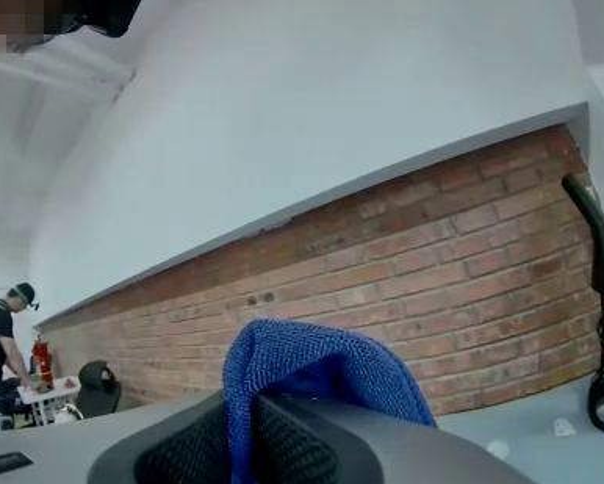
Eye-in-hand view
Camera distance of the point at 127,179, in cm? 103.2cm or so.
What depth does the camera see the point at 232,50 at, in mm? Around 839mm.
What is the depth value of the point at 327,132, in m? The camera is 0.630m from the point at 327,132.
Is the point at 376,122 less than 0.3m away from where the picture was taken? No.
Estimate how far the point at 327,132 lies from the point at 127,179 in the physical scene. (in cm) Best guess: 106.8cm.
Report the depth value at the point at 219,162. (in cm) About 76.8cm.
